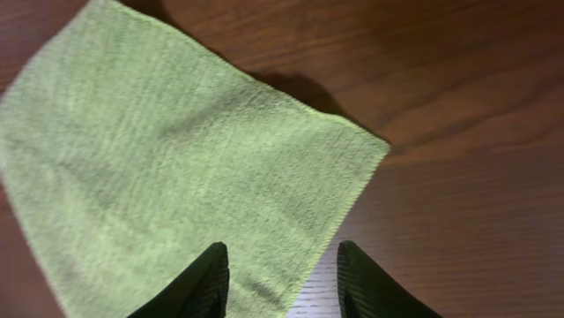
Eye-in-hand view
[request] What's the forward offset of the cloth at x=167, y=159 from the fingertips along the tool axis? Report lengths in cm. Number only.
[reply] 13.1
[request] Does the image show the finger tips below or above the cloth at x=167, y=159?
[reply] below
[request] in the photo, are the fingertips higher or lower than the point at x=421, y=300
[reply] higher
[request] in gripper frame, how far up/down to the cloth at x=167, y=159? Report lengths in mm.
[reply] down by 23
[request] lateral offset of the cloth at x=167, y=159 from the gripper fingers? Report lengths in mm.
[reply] left by 89
